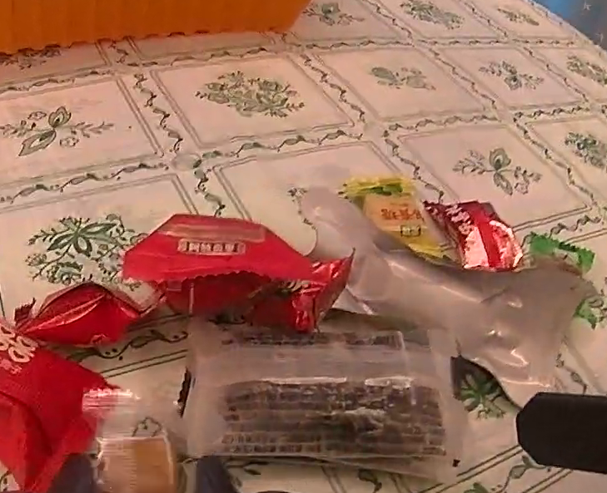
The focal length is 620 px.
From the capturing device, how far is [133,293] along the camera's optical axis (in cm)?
18.4

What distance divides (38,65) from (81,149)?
0.281 ft

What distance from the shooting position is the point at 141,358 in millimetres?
192

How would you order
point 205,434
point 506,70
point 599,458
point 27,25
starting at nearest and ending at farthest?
point 599,458
point 205,434
point 27,25
point 506,70

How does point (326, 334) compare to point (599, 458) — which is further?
point (326, 334)

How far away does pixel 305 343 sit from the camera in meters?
0.185

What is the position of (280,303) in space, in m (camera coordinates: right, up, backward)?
(-0.007, -0.017, -0.188)

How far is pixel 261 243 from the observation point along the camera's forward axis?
179 millimetres

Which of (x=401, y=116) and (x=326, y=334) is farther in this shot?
(x=401, y=116)

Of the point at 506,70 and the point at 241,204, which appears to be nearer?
the point at 241,204

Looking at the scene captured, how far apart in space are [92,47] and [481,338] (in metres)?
0.260

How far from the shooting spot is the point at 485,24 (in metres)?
0.468

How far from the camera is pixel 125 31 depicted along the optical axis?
0.326 meters

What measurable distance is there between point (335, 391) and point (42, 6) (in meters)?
0.244

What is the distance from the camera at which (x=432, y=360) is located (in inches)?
7.49

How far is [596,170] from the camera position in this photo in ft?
1.117

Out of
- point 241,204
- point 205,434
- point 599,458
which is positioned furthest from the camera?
point 241,204

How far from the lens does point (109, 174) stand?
0.836ft

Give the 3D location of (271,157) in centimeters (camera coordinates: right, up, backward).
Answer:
(-1.4, 4.1, -28.2)

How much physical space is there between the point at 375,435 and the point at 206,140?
16.5 centimetres

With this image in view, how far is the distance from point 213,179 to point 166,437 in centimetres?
13.3

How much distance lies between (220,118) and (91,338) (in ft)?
0.505

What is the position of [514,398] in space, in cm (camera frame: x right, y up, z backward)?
(7.7, -5.1, -20.8)
